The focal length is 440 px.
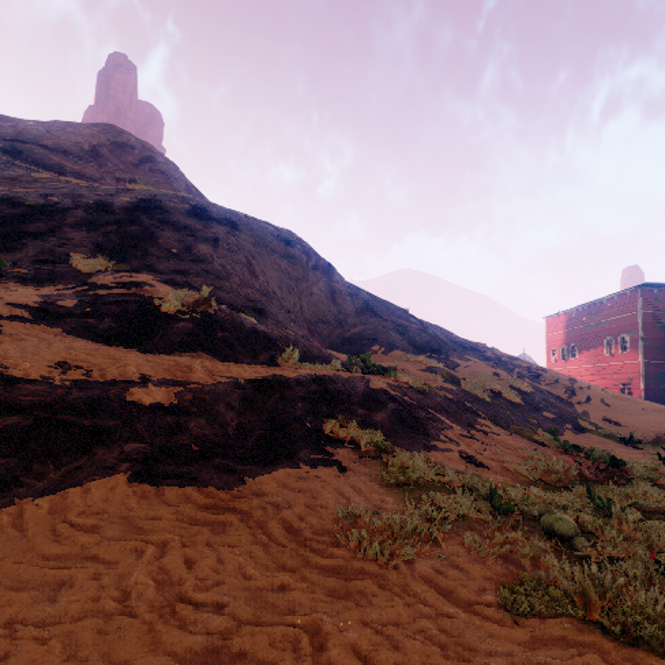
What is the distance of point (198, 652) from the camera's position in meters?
2.24

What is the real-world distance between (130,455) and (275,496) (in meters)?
1.58

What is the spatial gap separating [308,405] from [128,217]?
35.6 ft

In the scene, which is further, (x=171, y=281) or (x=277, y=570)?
(x=171, y=281)

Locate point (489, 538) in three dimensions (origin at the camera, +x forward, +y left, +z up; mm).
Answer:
(4443, -1578, -2089)

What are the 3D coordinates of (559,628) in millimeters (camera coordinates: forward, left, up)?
(2831, -1446, -1902)

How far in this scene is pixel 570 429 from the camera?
15662 millimetres

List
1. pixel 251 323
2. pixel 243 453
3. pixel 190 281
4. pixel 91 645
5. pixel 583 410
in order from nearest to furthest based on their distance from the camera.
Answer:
pixel 91 645 < pixel 243 453 < pixel 251 323 < pixel 190 281 < pixel 583 410

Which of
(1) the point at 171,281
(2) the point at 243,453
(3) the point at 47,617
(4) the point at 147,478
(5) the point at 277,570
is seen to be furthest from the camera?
(1) the point at 171,281

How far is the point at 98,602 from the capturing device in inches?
98.3

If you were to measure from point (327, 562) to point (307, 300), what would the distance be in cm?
1720

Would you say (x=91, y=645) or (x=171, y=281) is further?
(x=171, y=281)

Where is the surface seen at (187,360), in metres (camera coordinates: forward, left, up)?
(7.18, 2.43, -0.48)

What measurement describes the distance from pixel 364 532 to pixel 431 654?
5.12ft

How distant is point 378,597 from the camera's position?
121 inches

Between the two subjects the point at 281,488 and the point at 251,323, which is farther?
the point at 251,323

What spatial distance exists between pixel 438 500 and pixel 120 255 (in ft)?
35.8

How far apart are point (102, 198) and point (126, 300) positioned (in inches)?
343

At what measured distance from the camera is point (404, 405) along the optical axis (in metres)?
8.87

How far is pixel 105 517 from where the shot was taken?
3575 mm

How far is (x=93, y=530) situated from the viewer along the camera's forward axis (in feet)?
11.1

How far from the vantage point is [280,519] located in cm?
416

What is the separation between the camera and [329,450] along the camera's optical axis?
6.24m
